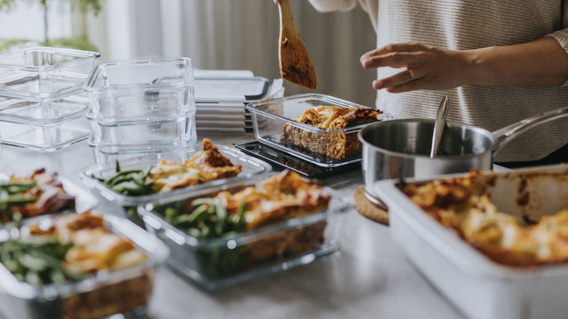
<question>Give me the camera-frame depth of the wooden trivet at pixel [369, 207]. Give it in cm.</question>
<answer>about 103.1 centimetres</answer>
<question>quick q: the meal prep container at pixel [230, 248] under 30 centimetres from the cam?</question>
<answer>no</answer>
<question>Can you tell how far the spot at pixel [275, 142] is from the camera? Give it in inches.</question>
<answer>about 48.8 inches</answer>
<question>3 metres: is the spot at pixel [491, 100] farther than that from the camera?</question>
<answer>no</answer>
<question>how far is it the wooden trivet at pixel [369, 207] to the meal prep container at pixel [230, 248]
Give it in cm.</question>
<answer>about 24.2 centimetres</answer>
